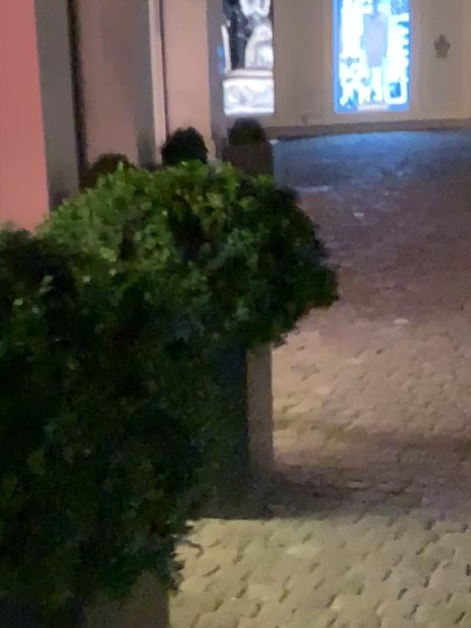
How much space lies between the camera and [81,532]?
1.87 meters

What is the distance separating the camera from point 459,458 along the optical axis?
4.19m

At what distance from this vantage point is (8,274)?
6.77ft

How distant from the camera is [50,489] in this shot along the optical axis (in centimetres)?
184

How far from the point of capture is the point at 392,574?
3286mm

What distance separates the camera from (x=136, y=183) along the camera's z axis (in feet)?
11.9

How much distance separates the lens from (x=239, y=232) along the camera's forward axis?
3574 millimetres

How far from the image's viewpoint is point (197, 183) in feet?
12.2

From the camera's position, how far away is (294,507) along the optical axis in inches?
149
